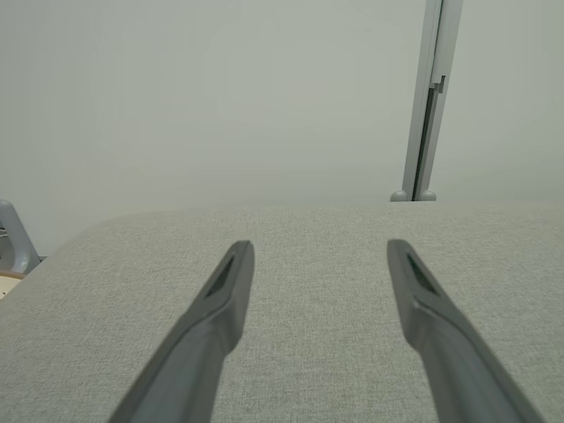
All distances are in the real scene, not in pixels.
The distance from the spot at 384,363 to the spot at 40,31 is 84.5 cm.
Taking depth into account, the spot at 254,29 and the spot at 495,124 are 56.1 cm apart.
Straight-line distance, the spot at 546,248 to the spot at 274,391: 32.9 cm.
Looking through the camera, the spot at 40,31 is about 70.2 cm away.
